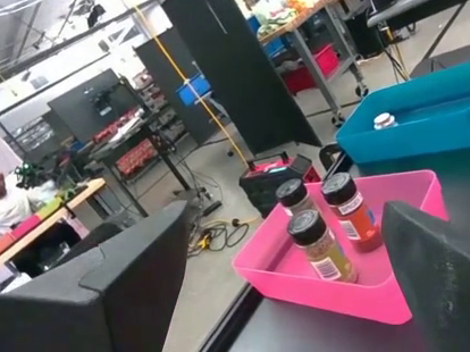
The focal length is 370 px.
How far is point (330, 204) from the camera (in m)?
0.478
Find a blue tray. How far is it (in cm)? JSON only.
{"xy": [441, 103], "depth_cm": 71.0}
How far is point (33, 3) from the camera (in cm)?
434.3
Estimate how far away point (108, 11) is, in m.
5.042
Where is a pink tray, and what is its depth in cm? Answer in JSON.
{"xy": [330, 296], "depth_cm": 41.5}
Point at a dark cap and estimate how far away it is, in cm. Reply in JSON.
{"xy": [304, 227], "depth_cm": 42.9}
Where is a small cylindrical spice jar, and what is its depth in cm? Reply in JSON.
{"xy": [343, 197], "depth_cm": 46.6}
